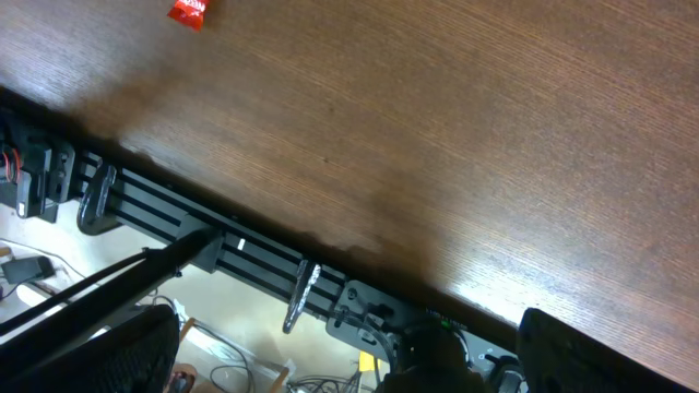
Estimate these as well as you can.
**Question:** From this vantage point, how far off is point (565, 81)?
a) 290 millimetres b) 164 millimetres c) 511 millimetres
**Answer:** a)

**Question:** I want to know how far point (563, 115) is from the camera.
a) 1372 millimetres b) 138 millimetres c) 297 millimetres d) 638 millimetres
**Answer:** c)

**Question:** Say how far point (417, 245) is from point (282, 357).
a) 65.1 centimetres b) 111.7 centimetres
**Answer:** b)

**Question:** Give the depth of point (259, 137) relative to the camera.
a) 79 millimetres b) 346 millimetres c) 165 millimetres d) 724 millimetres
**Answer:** b)

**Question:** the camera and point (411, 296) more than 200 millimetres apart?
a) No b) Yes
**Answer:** b)

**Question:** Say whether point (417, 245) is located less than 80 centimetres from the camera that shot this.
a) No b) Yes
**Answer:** b)

